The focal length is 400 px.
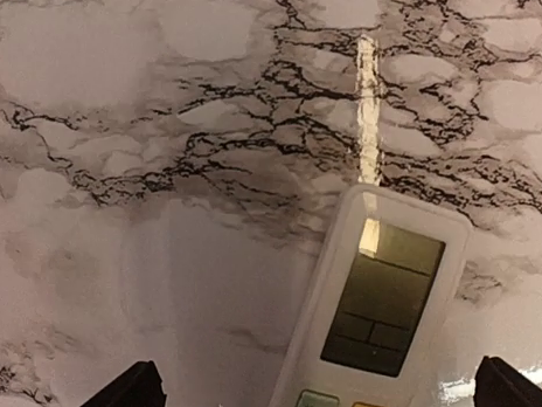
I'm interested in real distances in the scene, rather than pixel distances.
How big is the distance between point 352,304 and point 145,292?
6.3cm

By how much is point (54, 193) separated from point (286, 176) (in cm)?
7.8

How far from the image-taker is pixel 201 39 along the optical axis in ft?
0.374

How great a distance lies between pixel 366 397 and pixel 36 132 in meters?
0.132

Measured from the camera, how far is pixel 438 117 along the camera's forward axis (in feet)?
0.355

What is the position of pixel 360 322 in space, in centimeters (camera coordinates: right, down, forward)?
(2.2, 3.0, 9.3)

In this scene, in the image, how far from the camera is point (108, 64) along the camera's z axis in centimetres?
11.7

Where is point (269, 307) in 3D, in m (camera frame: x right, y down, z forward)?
(-0.001, 0.030, 0.114)

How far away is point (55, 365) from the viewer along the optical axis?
121mm

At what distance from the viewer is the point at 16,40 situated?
4.74 inches

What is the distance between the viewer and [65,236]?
0.391 ft

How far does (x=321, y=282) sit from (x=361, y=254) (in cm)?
1.2

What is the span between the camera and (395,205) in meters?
0.091

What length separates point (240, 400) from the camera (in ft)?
0.377

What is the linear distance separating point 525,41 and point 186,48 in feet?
0.367

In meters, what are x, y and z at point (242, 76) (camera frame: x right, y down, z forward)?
(-0.009, -0.037, 0.113)

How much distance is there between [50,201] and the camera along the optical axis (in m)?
0.119

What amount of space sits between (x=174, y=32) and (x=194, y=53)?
0.011 metres
